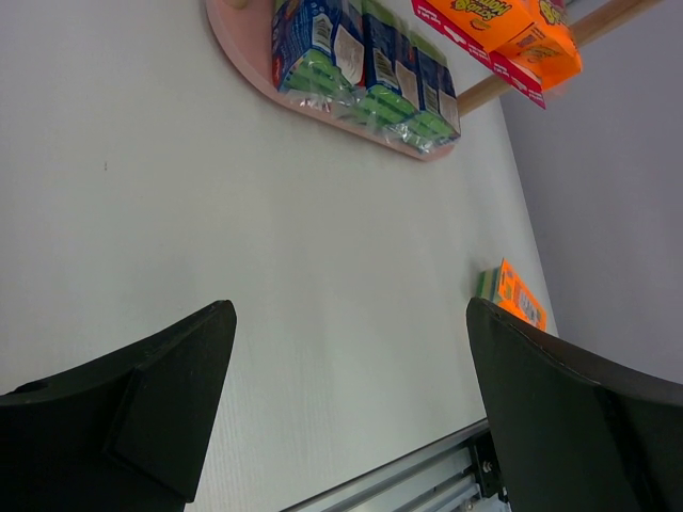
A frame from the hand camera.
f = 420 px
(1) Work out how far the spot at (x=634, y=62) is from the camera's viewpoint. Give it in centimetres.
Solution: Roughly 73.0 cm from the viewpoint.
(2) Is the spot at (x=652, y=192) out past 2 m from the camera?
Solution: no
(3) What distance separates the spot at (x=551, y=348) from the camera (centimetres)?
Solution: It's roughly 9.5 cm from the lens.
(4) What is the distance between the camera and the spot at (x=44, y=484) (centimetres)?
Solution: 6.2 cm from the camera.
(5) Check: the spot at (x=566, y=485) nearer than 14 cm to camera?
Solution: yes
